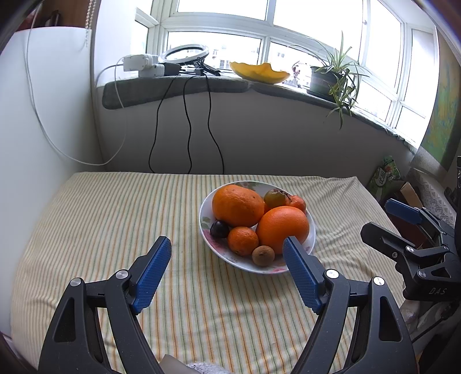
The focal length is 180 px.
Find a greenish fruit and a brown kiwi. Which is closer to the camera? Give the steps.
Greenish fruit: at (274, 198), depth ≈ 26.7 cm
Brown kiwi: at (263, 255), depth ≈ 19.3 cm
Compare the depths: 19.3 < 26.7
Closer to the camera: brown kiwi
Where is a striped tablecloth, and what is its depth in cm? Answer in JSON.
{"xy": [115, 219], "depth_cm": 25.4}
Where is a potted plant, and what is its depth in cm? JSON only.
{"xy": [334, 78], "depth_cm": 38.8}
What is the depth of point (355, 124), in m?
0.505
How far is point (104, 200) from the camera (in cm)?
28.0
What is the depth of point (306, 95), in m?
0.442
